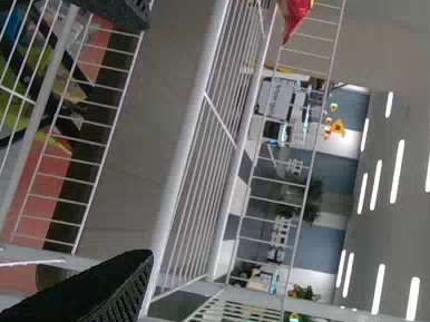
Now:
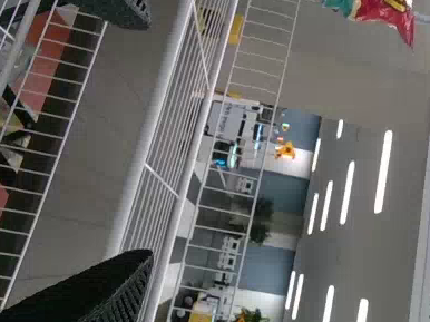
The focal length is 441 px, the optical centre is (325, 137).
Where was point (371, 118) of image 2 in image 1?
[424, 90]
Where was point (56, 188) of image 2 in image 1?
[118, 141]
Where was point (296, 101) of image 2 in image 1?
[347, 74]
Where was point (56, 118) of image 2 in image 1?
[115, 71]
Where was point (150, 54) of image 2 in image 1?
[204, 15]
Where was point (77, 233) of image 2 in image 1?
[139, 189]
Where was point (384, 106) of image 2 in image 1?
out of view
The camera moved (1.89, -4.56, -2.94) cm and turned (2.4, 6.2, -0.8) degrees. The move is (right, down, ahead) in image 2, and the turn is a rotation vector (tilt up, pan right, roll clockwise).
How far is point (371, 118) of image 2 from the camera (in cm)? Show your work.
Match in image 1: (424, 90)
Lens distortion: small
Without the rotation = (424, 90) rotated by (-2.4, -6.2, 0.8) degrees = (375, 110)
Shift in y = 110 - 118 = -8 px, too small to triangulate
Estimated depth ≈ 244.9 cm
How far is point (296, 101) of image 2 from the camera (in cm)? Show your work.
Match in image 1: (347, 74)
Lens distortion: small
Without the rotation = (347, 74) rotated by (-2.4, -6.2, 0.8) degrees = (300, 93)
Shift in y = 93 - 101 = -8 px, too small to triangulate
Estimated depth ≈ 240.1 cm
